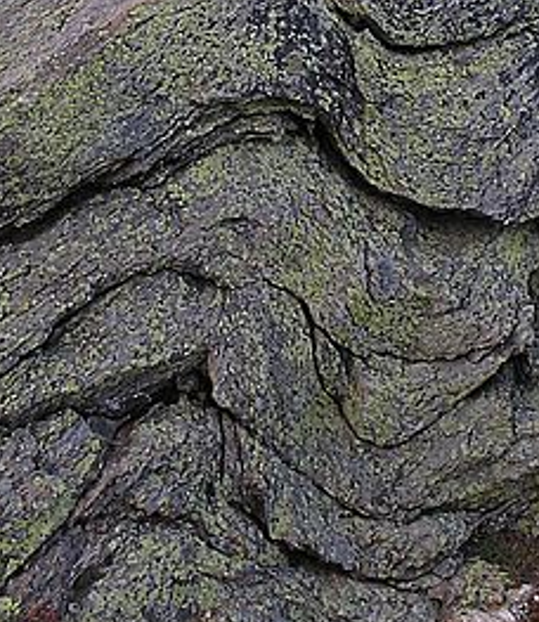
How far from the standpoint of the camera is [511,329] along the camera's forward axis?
1679cm

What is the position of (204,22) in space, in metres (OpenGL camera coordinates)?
(-0.67, 2.93, -15.40)

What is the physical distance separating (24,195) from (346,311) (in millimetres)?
3581

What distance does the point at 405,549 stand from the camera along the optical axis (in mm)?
16067

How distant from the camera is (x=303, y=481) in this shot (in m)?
15.7

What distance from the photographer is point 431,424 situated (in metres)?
16.4

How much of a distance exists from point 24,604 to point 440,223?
602 cm

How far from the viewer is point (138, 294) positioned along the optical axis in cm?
1508

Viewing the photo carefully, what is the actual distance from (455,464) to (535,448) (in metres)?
1.04

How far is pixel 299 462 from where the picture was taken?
15.7 metres

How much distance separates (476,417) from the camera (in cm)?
1660

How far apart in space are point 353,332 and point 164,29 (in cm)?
370

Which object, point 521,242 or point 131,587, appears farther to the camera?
point 521,242

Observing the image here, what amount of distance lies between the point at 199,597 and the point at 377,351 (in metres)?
3.19

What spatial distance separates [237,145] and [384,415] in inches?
127

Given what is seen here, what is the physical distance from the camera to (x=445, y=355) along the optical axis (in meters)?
16.4

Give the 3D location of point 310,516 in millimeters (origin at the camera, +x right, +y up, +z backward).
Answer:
(426, -2073, -15633)

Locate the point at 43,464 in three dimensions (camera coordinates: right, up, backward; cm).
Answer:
(-209, -142, -1453)

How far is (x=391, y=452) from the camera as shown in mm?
16207
